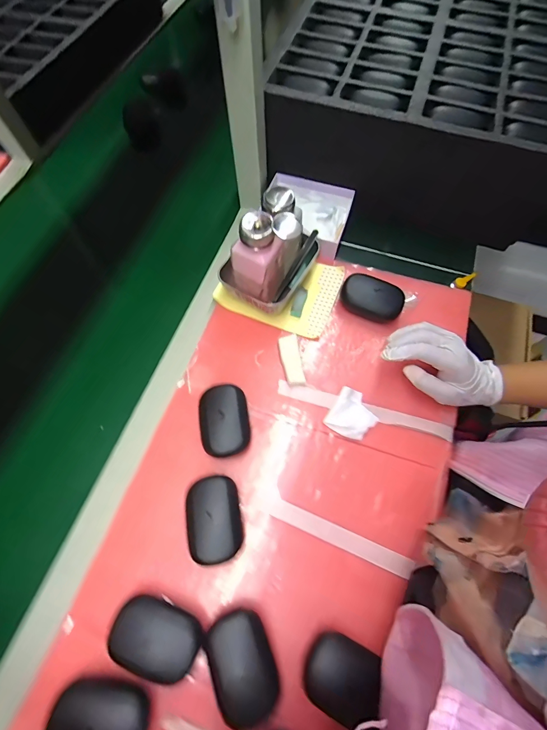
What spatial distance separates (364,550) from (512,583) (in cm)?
17.8

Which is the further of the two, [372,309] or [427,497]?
[372,309]

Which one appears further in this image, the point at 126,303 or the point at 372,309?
the point at 126,303

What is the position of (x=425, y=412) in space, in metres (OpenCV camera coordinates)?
(0.191, 0.059, 0.428)

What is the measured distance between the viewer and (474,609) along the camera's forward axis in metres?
0.216

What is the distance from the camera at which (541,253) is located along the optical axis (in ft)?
2.984

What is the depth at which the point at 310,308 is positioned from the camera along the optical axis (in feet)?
1.585

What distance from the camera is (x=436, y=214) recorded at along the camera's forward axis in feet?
1.732

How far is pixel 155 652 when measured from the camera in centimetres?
30.7

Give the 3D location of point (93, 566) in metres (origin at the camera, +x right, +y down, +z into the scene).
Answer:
(-0.195, 0.218, 0.370)

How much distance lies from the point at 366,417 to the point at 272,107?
42.9 cm

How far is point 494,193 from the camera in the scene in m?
0.470

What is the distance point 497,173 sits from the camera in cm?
44.3

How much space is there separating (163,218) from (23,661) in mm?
721

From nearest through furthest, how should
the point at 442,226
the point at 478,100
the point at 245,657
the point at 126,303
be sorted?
1. the point at 245,657
2. the point at 478,100
3. the point at 442,226
4. the point at 126,303

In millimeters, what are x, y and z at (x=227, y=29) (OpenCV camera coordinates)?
(-47, -344, 351)

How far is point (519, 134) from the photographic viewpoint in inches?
16.64

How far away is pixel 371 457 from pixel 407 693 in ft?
0.712

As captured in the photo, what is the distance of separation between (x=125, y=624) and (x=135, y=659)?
2.9 centimetres

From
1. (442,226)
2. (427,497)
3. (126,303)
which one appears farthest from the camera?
(126,303)

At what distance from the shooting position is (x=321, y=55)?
19.12 inches

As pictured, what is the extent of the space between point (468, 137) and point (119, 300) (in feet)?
2.385

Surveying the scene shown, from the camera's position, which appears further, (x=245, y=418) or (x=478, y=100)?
(x=478, y=100)
